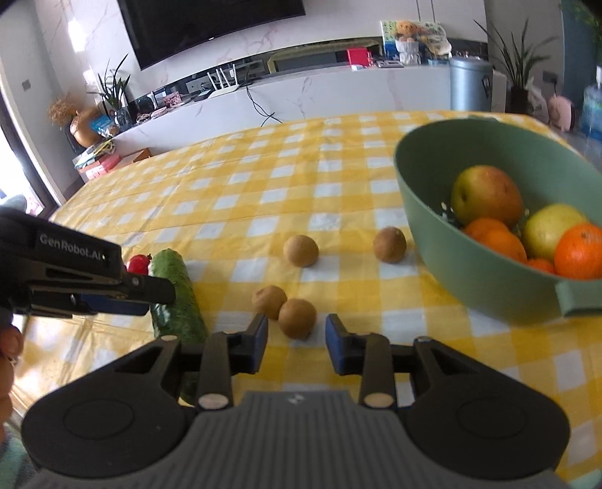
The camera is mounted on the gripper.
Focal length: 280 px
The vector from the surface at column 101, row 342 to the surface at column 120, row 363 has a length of 21.0 centimetres.
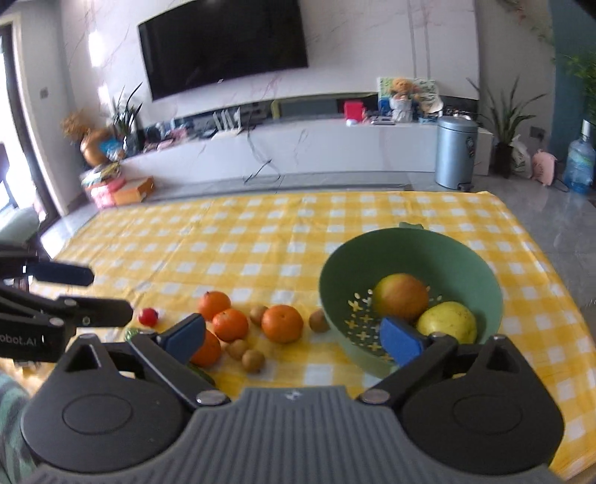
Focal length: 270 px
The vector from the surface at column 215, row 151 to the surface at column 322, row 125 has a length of 73.7 centimetres.
